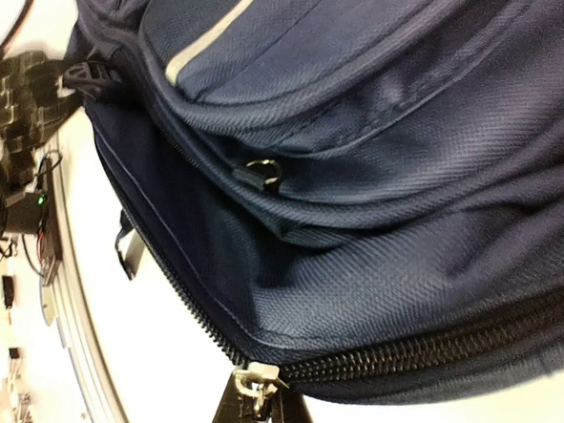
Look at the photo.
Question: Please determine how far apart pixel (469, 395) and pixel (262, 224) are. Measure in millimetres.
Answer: 104

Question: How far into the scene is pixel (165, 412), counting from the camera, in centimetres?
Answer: 20.8

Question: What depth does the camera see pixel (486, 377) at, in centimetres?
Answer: 8.4

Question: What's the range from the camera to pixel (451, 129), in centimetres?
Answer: 9.5

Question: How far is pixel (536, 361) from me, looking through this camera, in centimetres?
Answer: 7.7

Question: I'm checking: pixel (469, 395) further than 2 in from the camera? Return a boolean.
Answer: true

